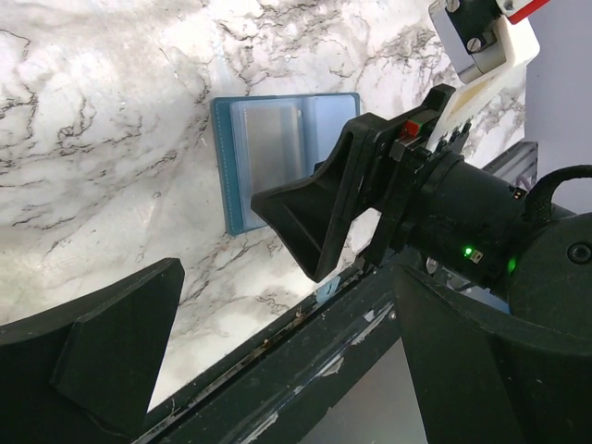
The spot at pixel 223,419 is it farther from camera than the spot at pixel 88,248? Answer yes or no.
Yes
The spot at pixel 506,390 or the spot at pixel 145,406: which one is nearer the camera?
The spot at pixel 506,390
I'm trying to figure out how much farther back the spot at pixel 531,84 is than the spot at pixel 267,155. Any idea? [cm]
Roughly 36.5 centimetres
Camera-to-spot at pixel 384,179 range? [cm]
Roughly 19.3 centimetres
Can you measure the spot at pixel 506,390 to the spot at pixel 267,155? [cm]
Roughly 24.4 centimetres
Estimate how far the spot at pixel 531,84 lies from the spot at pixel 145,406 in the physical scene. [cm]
Roughly 78.1 centimetres
